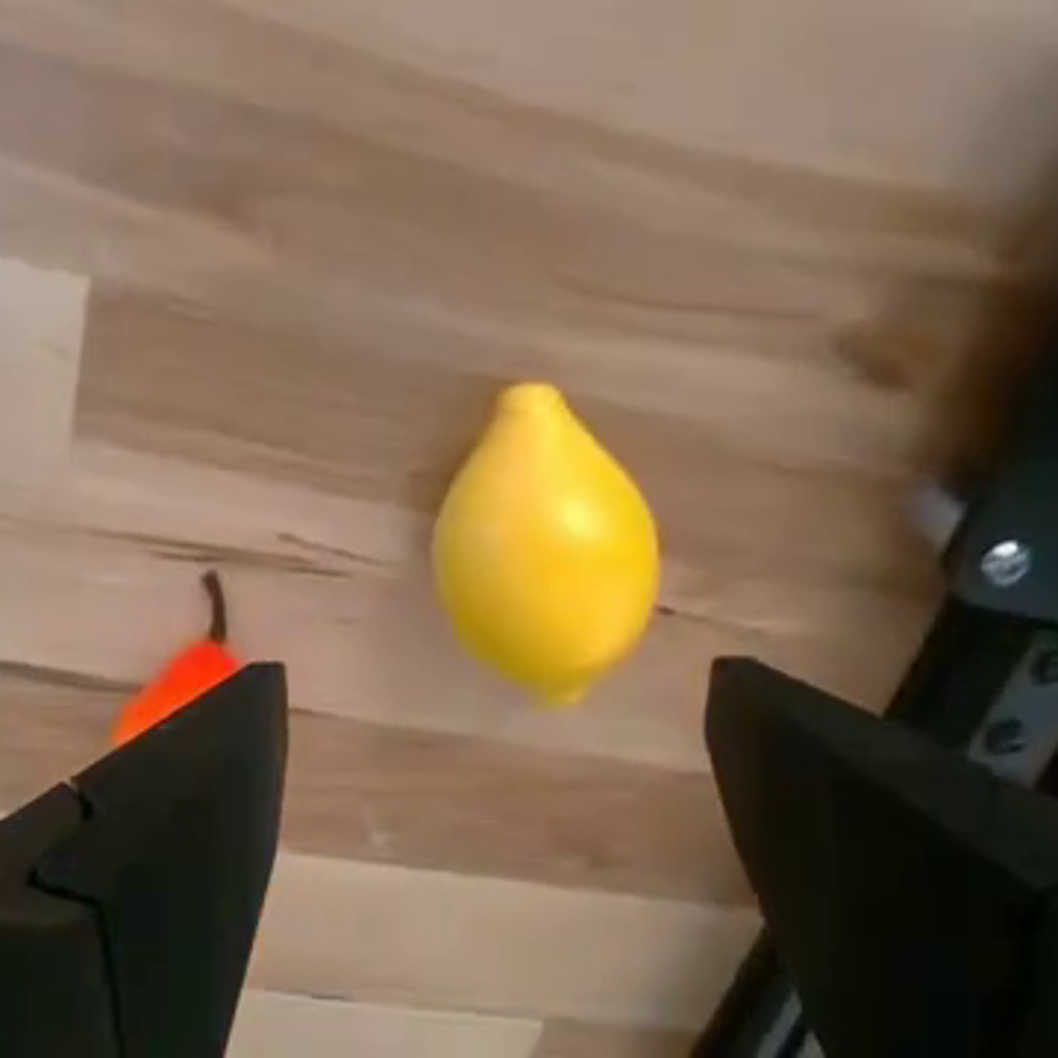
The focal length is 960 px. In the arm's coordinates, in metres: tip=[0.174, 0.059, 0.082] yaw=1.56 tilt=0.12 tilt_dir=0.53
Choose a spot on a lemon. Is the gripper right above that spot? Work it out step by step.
Lemon: pixel (551, 545)
Spot straight below the gripper: (447, 408)
Offset right in the picture ≈ 0.016 m
Offset up in the picture ≈ -0.014 m
Picture right, in the arm's axes = (cos(yaw), sin(yaw)) = (cos(1.56), sin(1.56)) = (0.011, 1.000)
Picture up, in the arm's axes = (-sin(yaw), cos(yaw)) = (-1.000, 0.011)
Move = offset right × picture right + offset up × picture up = 0.016 × (0.011, 1.000) + (-0.014) × (-1.000, 0.011) = (0.014, 0.016) m
Goal = tip + move = (0.174, 0.059) + (0.014, 0.016) = (0.188, 0.075) m
Length of the move = √(0.014² + 0.016²) = 0.021 m
Lined up (within 0.02 m)? 0.021 ≥ 0.02, so no
